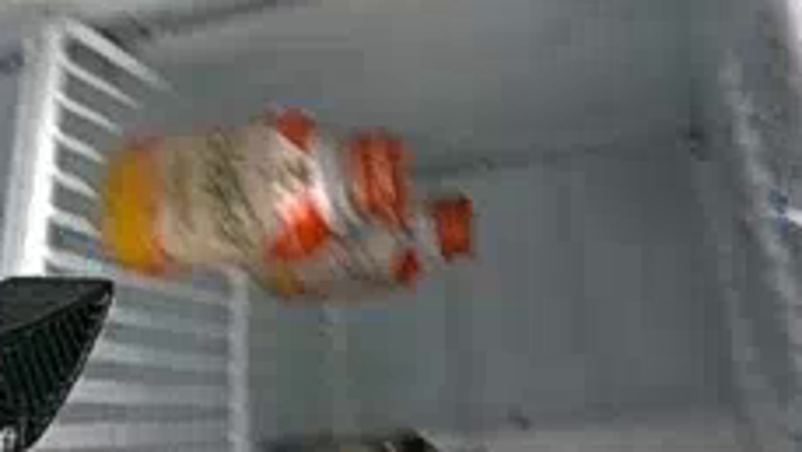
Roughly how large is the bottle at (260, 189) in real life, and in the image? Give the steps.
Physical span ≈ 13.3 cm
Opposite edges: (101, 216), (405, 166)
Span in pixels = √((405 - 101)² + (216 - 166)²) = 308 px
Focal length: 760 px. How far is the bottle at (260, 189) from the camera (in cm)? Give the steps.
Depth = focal length · physical span / span in pixels = 760 · 13.3 / 308 = 32.8 cm
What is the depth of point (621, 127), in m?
0.521
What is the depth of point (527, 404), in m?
0.535
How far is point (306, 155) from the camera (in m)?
0.308
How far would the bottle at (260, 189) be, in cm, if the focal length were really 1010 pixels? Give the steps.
Depth = focal length · physical span / span in pixels = 1010 · 13.3 / 308 = 43.6 cm
